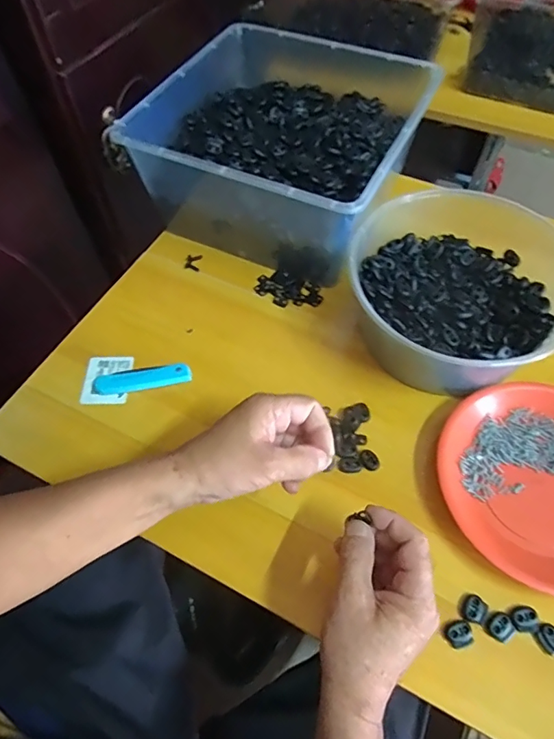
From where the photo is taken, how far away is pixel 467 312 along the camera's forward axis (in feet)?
1.612

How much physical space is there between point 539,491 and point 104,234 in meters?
0.667

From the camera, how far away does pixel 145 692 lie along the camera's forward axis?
0.462m

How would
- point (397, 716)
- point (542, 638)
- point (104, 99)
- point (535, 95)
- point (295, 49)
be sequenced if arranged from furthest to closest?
point (295, 49) > point (535, 95) > point (104, 99) > point (397, 716) > point (542, 638)

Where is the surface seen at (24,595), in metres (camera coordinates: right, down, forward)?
(-0.186, 0.166, 0.355)

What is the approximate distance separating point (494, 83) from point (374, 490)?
0.751 metres

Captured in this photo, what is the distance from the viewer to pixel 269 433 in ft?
1.219

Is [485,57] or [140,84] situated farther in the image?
[485,57]

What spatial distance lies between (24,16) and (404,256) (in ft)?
1.543

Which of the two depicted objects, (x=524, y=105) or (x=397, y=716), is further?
(x=524, y=105)

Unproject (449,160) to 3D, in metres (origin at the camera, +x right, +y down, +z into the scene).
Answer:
(0.597, -0.725, 1.674)

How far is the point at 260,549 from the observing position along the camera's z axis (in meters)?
0.430

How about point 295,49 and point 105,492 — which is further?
point 295,49

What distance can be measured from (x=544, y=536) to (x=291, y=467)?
248 mm

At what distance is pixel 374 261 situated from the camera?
52.3 centimetres

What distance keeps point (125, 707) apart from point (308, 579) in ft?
0.704

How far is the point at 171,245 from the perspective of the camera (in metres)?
0.624

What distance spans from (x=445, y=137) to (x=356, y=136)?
126.2 cm

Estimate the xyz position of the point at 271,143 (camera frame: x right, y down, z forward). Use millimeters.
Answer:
(-7, -281, 602)

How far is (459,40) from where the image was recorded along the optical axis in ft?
3.038

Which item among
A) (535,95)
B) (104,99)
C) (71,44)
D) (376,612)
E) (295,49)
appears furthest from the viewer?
(295,49)

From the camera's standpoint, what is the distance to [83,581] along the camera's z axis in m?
0.500

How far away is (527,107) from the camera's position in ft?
2.642
